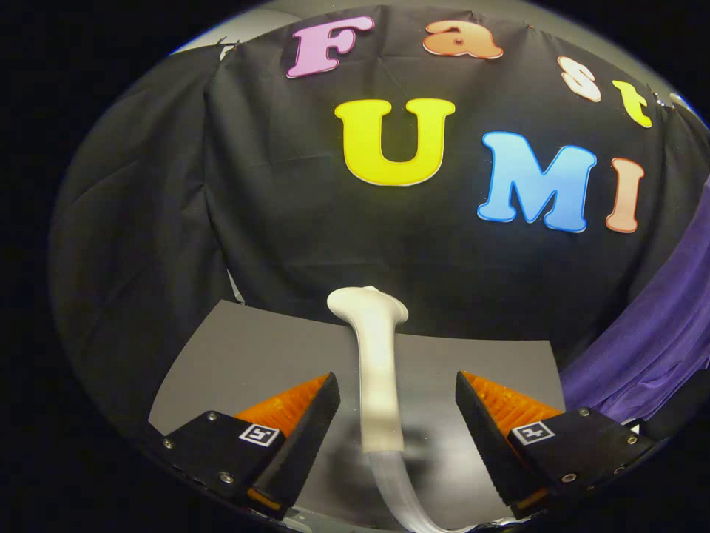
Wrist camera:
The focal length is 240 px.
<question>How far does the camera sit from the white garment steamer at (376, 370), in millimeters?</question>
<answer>Depth: 215 mm.</answer>
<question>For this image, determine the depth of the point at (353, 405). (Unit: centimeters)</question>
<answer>Close to 22 cm.</answer>
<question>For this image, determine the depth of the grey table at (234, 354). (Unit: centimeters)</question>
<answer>Close to 30 cm.</answer>
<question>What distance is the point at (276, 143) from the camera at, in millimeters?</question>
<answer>The depth is 601 mm.</answer>
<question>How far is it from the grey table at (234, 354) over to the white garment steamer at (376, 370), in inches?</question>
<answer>Roughly 8 in.</answer>
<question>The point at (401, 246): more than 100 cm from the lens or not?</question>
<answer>nope</answer>
